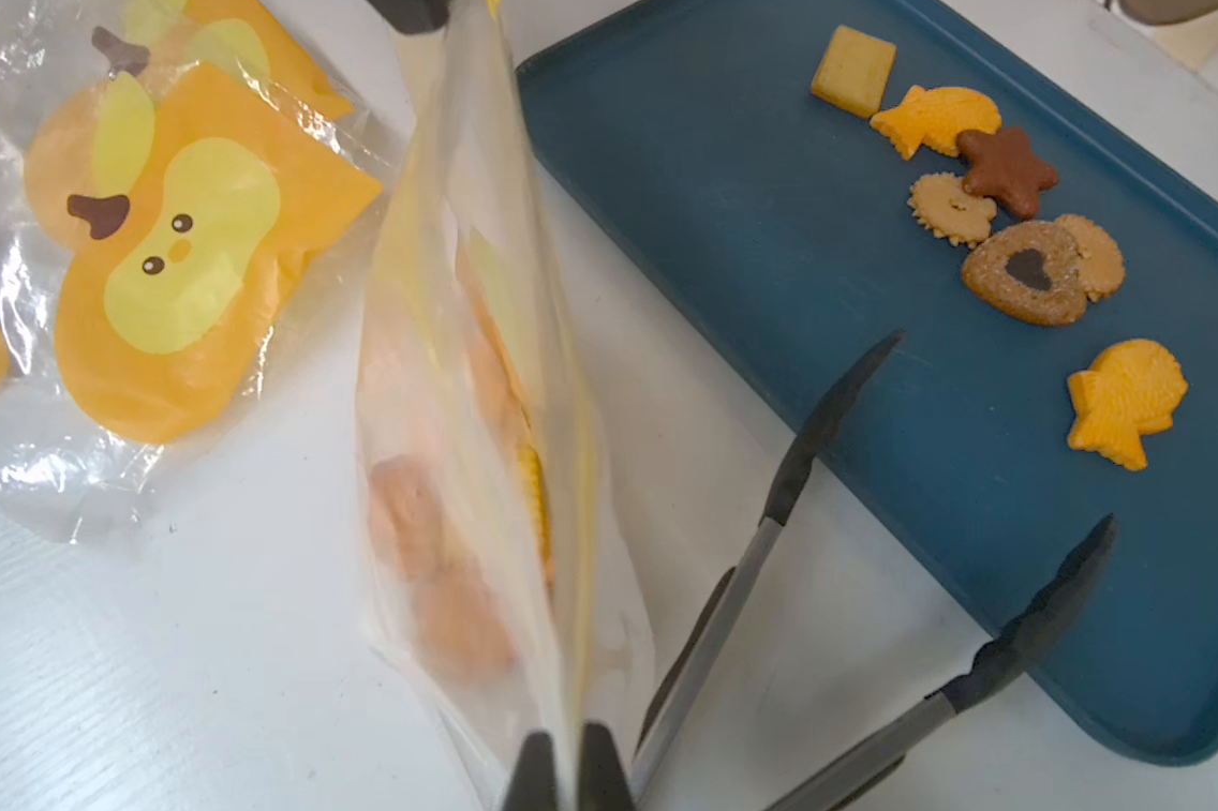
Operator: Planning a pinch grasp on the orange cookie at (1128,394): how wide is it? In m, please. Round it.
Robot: Roughly 0.05 m.
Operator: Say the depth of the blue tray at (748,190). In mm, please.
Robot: 352 mm.
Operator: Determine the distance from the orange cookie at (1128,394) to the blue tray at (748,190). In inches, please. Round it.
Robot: Best guess: 7 in.
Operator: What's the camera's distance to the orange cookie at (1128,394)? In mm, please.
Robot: The depth is 305 mm.
